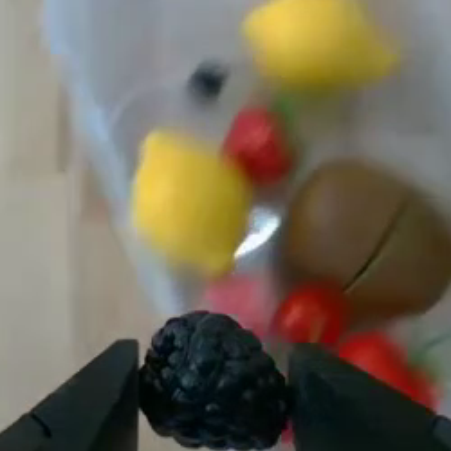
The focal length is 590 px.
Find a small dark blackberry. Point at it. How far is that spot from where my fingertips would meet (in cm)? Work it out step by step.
Where the fingertips would meet: pixel (224, 371), depth ≈ 11.0 cm
Small dark blackberry: pixel (213, 381), depth ≈ 9.7 cm
Forward = object depth - fingertip depth = 9.7 - 11.0 = -1.3 cm
Right of the fingertips ≈ -0.3 cm
Down from the fingertips ≈ -0.1 cm
Straight-line distance = sqrt(forward^2 + right^2 + down^2) = sqrt((-1.3)^2 + (-0.3)^2 + (-0.1)^2) = 1.3 cm
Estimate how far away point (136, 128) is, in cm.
26.0
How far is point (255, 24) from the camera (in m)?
0.237
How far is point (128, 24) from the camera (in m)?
0.273
